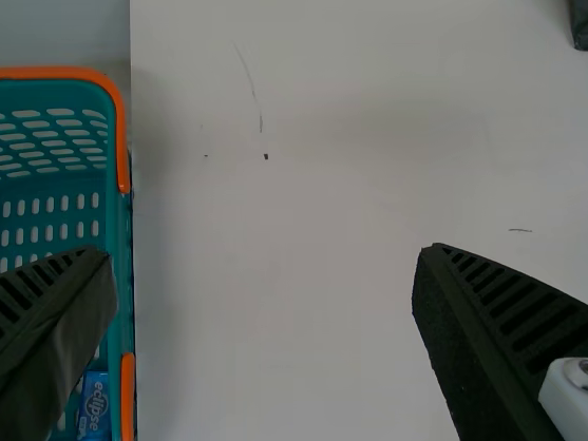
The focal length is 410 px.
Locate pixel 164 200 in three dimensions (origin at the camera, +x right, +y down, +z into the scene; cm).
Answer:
(-12.2, -1.8, 38.6)

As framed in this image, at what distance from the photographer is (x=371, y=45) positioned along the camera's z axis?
44.1 centimetres

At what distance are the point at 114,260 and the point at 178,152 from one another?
0.440 feet

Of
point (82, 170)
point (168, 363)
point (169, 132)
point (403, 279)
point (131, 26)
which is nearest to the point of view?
point (168, 363)

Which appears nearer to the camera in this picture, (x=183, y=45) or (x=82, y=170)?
(x=183, y=45)

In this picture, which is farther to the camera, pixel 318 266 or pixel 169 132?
pixel 169 132

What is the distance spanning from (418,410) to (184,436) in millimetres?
197

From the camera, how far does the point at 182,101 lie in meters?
0.413

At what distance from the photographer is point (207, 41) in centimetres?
43.2

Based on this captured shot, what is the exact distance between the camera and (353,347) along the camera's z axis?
36.0cm

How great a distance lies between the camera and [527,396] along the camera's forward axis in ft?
0.223

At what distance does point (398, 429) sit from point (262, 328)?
14.2 centimetres

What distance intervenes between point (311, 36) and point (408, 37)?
0.345 ft

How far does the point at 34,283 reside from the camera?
0.093 meters

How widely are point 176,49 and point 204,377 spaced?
0.326 m

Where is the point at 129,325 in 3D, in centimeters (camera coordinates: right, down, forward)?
(-13.4, 8.5, 33.3)

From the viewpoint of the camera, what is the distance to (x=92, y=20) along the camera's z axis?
1.637 feet

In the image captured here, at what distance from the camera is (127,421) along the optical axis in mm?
276

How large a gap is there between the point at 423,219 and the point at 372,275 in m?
0.075

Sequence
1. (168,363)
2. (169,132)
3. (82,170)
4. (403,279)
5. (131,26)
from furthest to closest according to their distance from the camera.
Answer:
1. (82,170)
2. (131,26)
3. (169,132)
4. (403,279)
5. (168,363)

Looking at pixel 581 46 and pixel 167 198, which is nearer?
pixel 167 198

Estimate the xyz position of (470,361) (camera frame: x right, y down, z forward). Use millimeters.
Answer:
(34, 27, 80)

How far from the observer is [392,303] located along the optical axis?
0.372 metres
